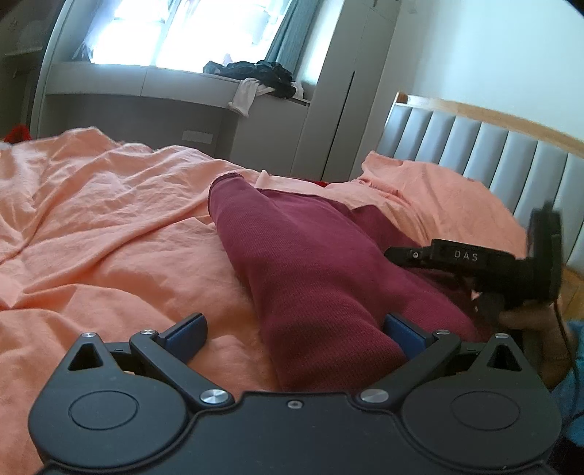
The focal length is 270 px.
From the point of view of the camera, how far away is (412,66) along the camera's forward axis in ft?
4.989

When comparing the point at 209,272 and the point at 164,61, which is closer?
the point at 209,272

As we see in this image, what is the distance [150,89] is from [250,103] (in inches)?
25.14

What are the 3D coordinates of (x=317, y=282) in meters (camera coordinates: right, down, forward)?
(0.011, 0.016, 0.140)

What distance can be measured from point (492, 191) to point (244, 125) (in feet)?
4.817

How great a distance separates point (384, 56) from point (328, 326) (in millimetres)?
2358

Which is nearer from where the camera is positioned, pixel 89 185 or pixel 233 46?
pixel 89 185

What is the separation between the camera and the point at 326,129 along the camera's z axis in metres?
1.865

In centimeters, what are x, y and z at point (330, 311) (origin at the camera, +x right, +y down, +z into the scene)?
(1.6, 2.8, 12.5)

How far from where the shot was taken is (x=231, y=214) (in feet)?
0.636

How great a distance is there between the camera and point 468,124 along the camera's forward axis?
1014mm

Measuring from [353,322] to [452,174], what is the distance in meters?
0.833

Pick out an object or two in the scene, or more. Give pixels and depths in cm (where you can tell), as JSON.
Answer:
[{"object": "orange bedsheet", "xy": [110, 227], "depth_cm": 24.0}, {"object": "dark red knit garment", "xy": [310, 263], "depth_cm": 14.9}, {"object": "orange pillow", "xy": [438, 194], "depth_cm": 68.8}, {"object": "grey window ledge", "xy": [164, 84]}, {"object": "grey padded headboard", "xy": [493, 154], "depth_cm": 91.5}]

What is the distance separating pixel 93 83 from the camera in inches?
40.33

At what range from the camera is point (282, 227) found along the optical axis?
177mm

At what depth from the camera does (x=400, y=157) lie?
4.549ft

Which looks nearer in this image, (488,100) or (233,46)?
(488,100)

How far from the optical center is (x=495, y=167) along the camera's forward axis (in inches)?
35.85
